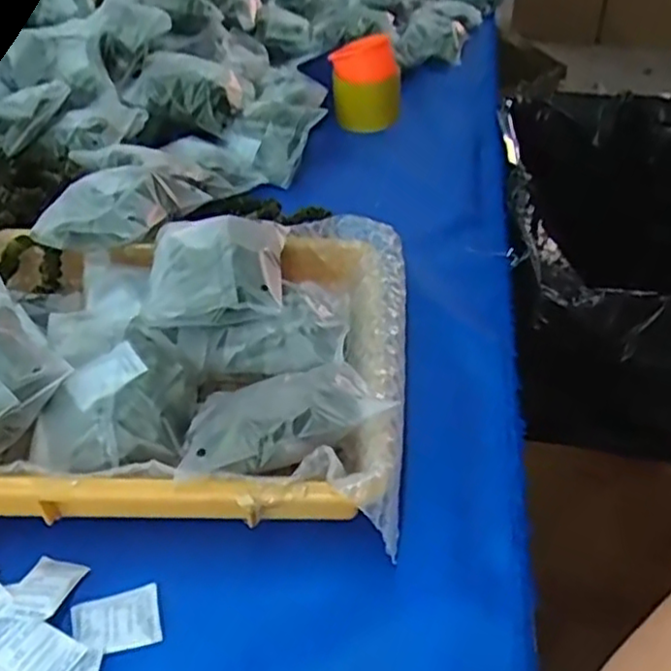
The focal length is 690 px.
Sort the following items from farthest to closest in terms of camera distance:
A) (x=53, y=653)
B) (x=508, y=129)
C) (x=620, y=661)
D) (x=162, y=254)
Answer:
(x=508, y=129)
(x=162, y=254)
(x=53, y=653)
(x=620, y=661)

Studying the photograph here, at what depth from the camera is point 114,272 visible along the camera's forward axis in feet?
1.74

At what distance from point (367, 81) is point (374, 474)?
586 millimetres

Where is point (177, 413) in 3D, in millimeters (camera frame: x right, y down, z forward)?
(-97, 48, 425)

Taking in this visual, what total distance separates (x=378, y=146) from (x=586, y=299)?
14.97 inches

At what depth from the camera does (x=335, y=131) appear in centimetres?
83.0

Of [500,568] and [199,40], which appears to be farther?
[199,40]

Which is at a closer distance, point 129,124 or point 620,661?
point 620,661

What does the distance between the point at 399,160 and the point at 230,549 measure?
539mm

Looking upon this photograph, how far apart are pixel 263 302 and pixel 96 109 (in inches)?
15.36

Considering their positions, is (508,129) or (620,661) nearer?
(620,661)

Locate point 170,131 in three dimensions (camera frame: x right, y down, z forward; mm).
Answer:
(-192, -237, 802)

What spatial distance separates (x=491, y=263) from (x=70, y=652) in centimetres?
45.5

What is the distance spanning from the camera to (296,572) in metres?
0.39

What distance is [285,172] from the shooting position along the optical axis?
0.74m

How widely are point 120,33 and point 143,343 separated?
481 millimetres

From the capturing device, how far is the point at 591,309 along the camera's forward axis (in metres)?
0.55

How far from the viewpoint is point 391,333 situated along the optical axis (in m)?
0.47

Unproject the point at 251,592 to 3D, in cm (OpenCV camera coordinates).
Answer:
(-4.6, 14.2, 38.2)

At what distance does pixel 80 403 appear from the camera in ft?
1.40

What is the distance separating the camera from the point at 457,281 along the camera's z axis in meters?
0.62

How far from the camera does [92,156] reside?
2.112ft

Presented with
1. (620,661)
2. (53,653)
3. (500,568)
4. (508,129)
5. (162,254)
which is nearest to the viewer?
(620,661)
